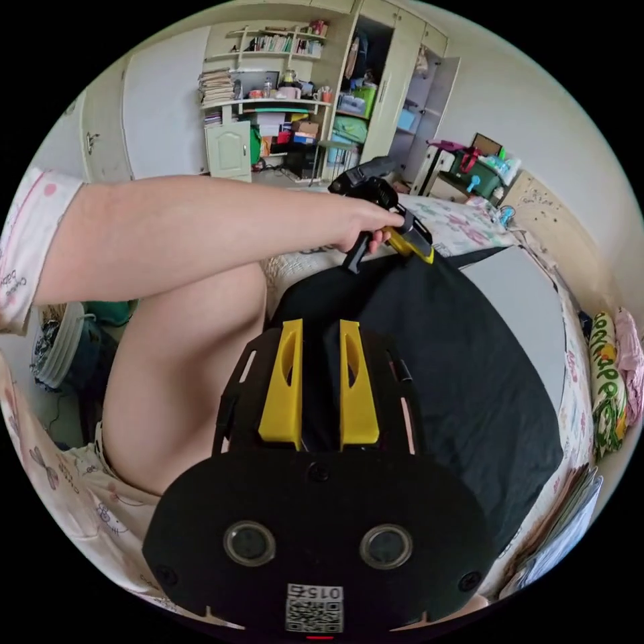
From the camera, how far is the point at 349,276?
0.993ft
